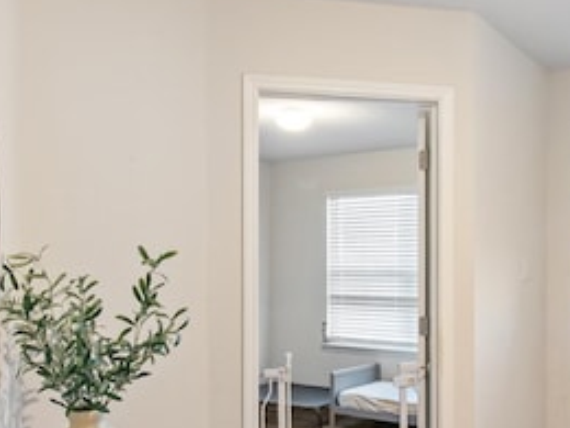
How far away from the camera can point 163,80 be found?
262cm

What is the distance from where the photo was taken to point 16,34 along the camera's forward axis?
222 centimetres

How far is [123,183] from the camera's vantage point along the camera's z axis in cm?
245

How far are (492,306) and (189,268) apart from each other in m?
1.40

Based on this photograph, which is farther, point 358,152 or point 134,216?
point 358,152

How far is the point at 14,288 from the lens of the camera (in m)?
1.99

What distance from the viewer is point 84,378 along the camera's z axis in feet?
6.24

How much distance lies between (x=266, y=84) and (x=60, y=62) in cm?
82

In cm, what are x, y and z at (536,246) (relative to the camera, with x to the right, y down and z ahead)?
(132, 18, 368)

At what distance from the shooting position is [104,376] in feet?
6.35

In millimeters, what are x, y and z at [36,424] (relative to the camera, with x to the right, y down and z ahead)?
(-764, 651, 2166)

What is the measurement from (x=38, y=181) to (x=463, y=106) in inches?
68.7

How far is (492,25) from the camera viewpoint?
10.6 feet

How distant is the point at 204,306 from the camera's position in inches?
106

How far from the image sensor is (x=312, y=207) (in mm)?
6538

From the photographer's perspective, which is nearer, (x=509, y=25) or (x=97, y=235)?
(x=97, y=235)

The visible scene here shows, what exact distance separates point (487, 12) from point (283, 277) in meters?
3.98

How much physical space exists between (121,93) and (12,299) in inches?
31.8

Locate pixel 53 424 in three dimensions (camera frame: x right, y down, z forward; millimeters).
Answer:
(-724, 665, 2208)

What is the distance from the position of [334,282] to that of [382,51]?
11.7 feet

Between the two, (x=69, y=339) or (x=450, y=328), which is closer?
(x=69, y=339)

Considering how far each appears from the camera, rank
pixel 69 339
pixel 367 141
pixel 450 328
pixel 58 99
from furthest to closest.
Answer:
1. pixel 367 141
2. pixel 450 328
3. pixel 58 99
4. pixel 69 339

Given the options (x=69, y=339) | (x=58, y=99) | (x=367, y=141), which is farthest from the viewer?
(x=367, y=141)
